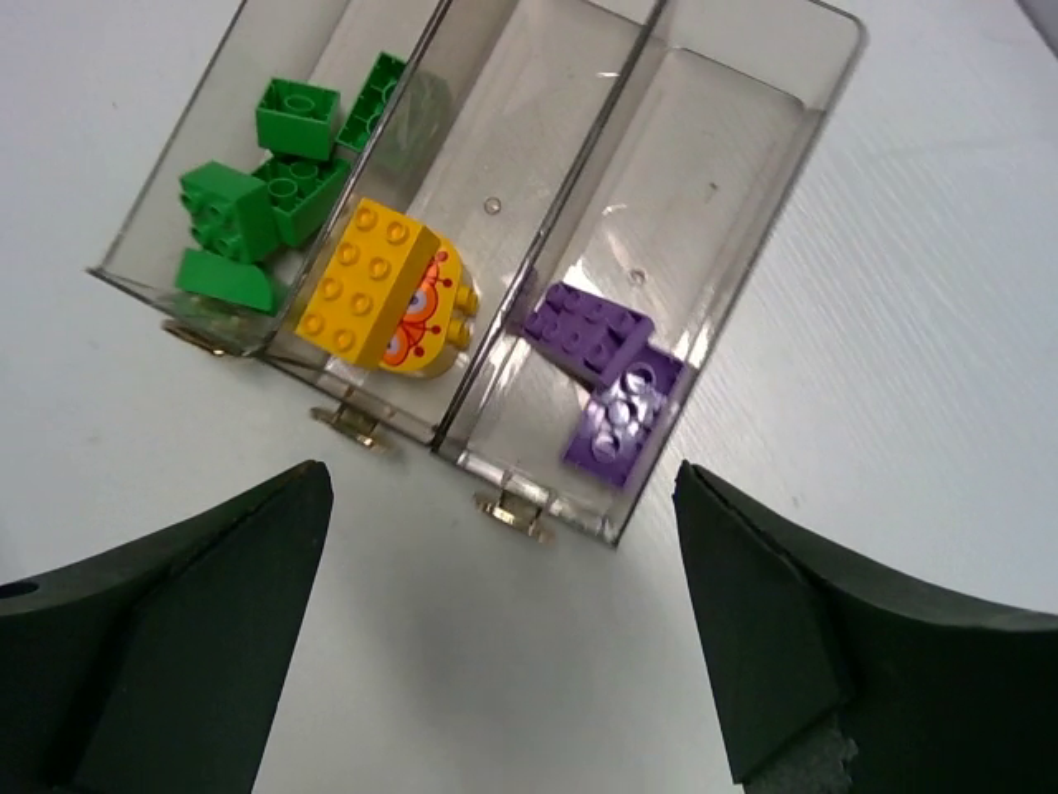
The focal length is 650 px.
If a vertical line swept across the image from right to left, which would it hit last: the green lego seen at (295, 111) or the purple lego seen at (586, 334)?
the green lego
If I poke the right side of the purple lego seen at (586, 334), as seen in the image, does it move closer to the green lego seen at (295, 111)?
yes
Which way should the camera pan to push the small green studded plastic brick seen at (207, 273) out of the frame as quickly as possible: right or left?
right
